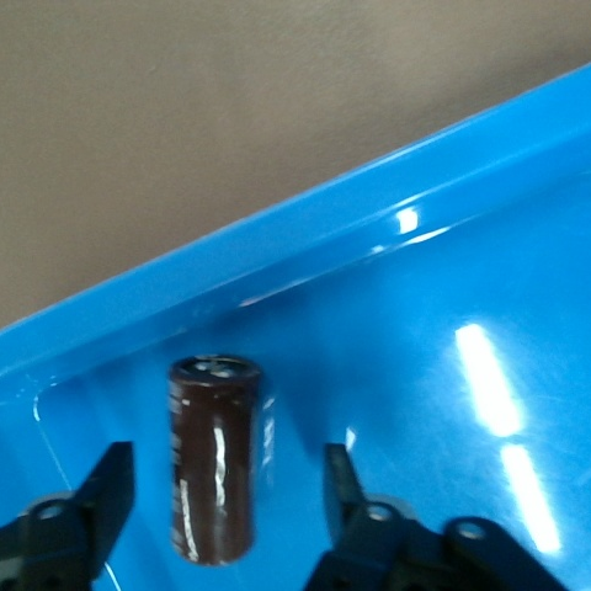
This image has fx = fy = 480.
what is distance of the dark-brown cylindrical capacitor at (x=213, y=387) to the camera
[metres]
0.135 metres
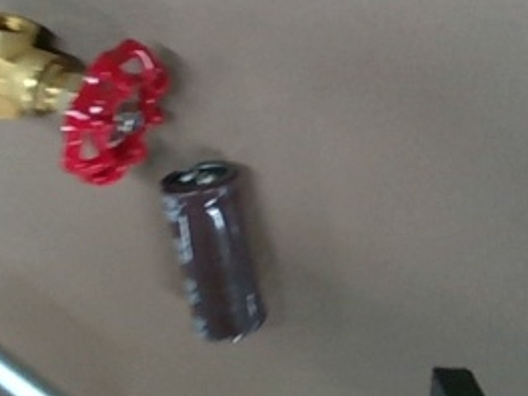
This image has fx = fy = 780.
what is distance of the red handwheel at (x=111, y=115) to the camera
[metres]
0.252 metres
